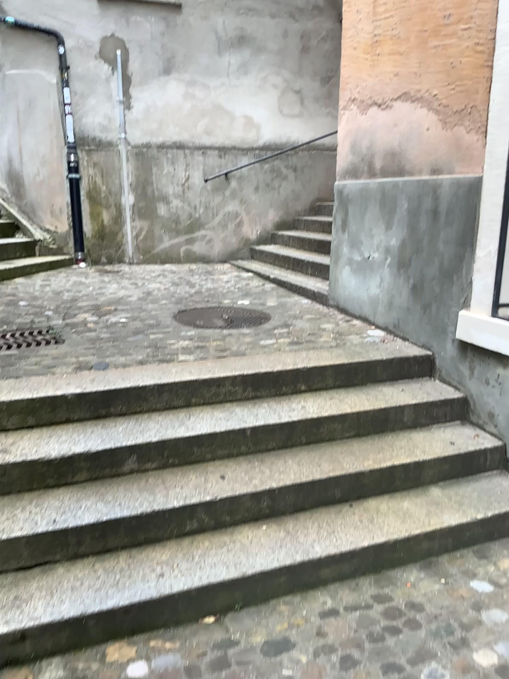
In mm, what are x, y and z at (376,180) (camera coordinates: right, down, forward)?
(816, -1005, 3750)

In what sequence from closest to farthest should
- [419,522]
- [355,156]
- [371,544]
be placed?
[371,544] < [419,522] < [355,156]

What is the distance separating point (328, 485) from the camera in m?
2.58

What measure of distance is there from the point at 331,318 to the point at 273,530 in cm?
217

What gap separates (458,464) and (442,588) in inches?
28.8

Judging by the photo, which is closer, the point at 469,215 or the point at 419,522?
the point at 419,522

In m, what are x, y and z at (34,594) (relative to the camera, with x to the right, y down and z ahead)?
(-0.78, 0.93, 2.02)

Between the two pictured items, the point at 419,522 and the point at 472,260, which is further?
the point at 472,260

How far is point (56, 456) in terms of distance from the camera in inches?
94.9

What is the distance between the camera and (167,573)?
213cm

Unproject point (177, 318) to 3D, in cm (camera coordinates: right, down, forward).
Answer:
(-56, -10, 420)

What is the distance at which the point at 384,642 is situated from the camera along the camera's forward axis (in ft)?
6.63

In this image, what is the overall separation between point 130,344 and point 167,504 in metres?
1.41

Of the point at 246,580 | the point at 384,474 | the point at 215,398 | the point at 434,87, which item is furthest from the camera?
the point at 434,87

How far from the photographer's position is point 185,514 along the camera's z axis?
2.32 metres

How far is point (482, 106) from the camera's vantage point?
110 inches

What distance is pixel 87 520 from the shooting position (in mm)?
2189

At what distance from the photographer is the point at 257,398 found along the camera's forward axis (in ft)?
9.75

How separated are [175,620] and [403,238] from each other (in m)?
2.51

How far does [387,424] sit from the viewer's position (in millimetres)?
2998

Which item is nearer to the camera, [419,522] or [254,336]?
[419,522]

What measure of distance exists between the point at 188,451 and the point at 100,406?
497 mm

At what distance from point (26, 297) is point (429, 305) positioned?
11.3 ft
